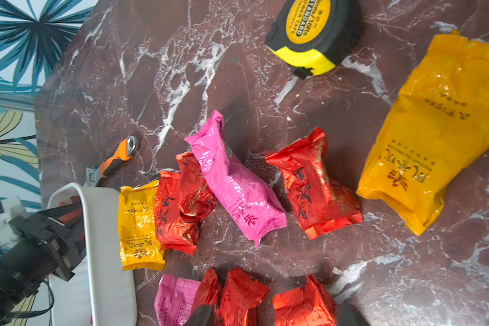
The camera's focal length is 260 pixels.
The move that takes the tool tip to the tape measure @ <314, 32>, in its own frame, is 30mm to the right, 87mm up and 163mm forward.
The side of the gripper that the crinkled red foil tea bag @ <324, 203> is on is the right.
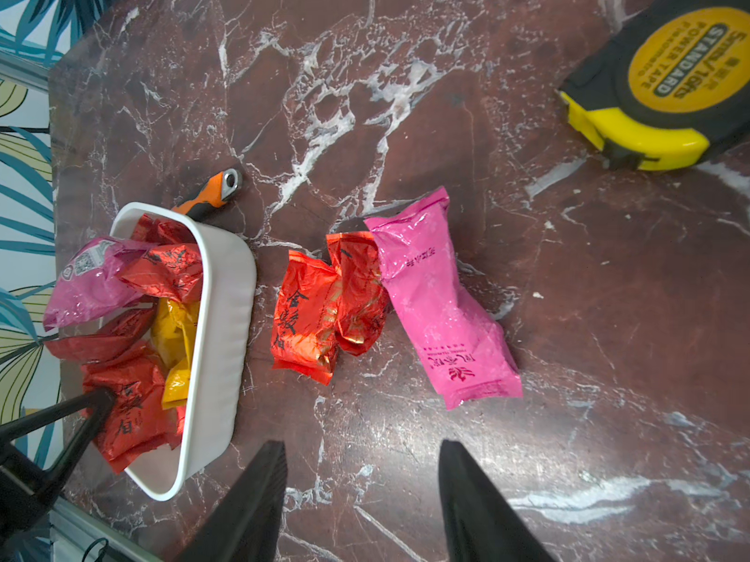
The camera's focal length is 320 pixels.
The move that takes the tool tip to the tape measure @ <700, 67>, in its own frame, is 143mm to the right, 102mm up and 94mm forward.
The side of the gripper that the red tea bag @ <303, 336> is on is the left.
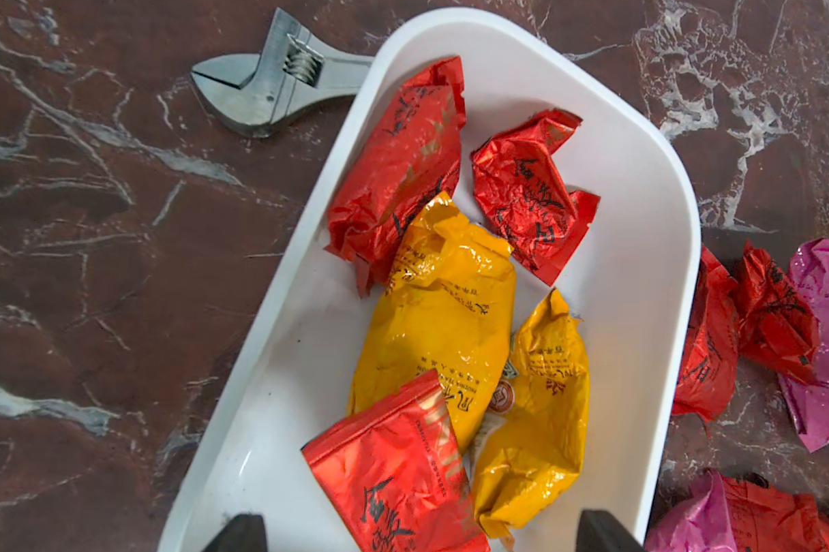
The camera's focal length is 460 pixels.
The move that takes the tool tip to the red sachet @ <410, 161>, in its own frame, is 4mm to the left, 44mm up and 112mm forward.
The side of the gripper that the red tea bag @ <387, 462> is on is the left.
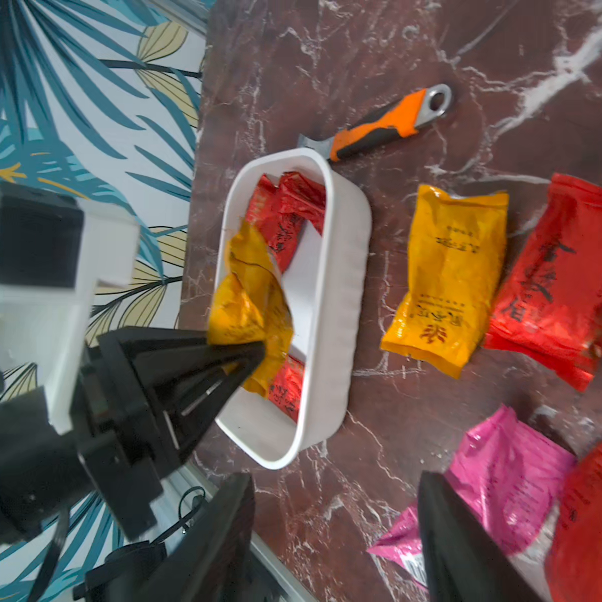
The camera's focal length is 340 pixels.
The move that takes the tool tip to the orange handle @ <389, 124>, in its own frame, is 44mm to the right, 82mm up and 240mm forward.
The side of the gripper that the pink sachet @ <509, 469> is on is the right.
